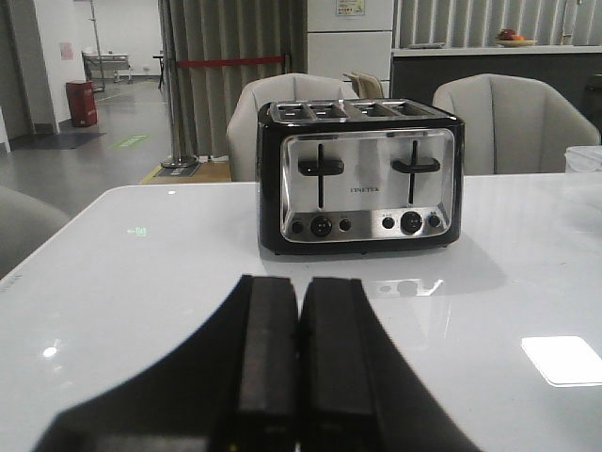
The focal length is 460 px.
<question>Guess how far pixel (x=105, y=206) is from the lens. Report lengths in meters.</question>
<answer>That's 0.807 meters.</answer>
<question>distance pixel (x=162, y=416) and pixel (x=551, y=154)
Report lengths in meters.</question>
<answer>My estimate is 1.596 meters.</answer>
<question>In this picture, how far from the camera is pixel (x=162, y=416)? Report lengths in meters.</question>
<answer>Depth: 0.062 meters.</answer>
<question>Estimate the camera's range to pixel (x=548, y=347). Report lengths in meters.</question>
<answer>Maybe 0.420 meters.</answer>
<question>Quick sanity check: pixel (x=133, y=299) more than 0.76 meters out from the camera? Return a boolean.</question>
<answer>False</answer>
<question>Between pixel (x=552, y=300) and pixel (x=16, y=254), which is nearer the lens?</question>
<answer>Pixel (x=552, y=300), it seems.</answer>
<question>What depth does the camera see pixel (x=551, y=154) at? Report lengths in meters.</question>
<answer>Pixel (x=551, y=154) sits about 1.436 meters away.</answer>
